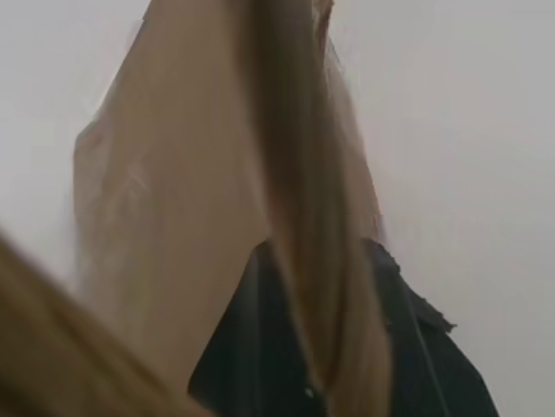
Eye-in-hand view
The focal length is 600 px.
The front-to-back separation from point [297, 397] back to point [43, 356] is 26 millimeters.
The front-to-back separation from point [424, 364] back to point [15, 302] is 24 millimeters.
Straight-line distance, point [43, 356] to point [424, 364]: 57 millimeters.
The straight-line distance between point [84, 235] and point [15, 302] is 140 millimeters.
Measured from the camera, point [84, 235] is 227 millimeters away.
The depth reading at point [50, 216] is 244 millimeters.
